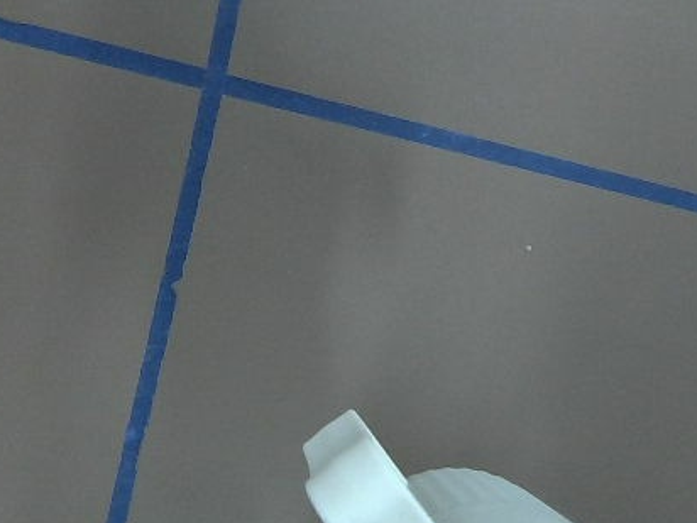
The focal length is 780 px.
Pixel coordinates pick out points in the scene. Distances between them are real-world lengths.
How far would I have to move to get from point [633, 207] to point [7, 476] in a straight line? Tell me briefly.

Estimated: 14.1 in.

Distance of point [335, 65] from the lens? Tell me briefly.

About 15.3 in.

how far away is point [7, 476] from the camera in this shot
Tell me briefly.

It's about 15.8 in away.

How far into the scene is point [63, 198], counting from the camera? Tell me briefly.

The camera is 15.0 in from point [63, 198].

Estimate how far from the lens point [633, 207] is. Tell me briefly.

Roughly 16.8 in from the viewpoint.

